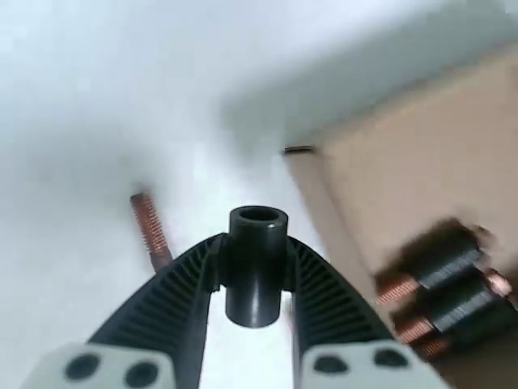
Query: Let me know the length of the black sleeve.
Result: Probably 0.044 metres.
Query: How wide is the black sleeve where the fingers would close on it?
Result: 0.023 metres
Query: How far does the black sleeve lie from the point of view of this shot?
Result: Its depth is about 0.125 metres.
